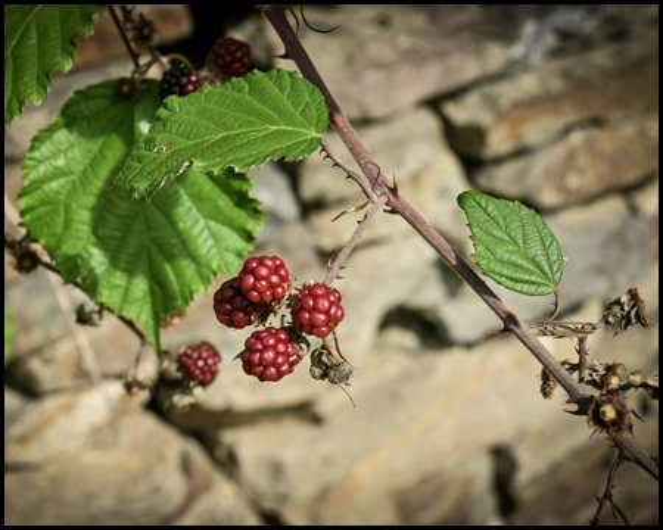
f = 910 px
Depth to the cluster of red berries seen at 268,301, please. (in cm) 24 centimetres
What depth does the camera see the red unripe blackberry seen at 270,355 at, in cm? 23 centimetres
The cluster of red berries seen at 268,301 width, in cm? 3 centimetres
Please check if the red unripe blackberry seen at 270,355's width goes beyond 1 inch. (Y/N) N
